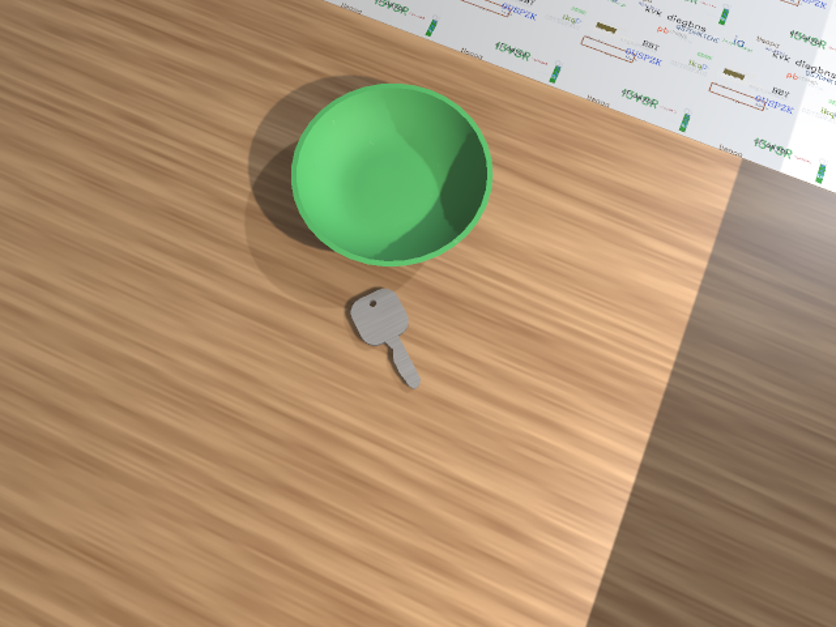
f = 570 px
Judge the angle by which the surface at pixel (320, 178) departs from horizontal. 40 deg.
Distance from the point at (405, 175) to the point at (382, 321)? 89 mm.
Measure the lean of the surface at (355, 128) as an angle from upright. 50 deg.
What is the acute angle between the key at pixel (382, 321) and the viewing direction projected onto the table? 27 deg.
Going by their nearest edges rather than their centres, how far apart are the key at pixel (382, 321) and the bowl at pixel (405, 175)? 16 mm.
